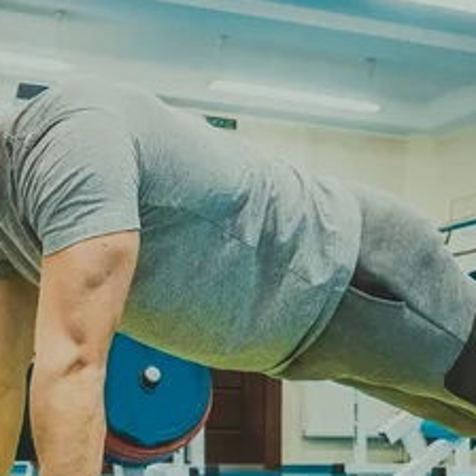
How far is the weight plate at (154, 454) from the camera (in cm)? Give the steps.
Edge pixels: (104, 450), (206, 424)
Real span ≈ 32.2 cm
Apparent span = √((206 − 104)² + (450 − 424)²) = 105 px
Focal length ≈ 1010 px
Distance = focal length × real span ÷ apparent span = 1010 × 32.2 ÷ 105 = 309.7 cm
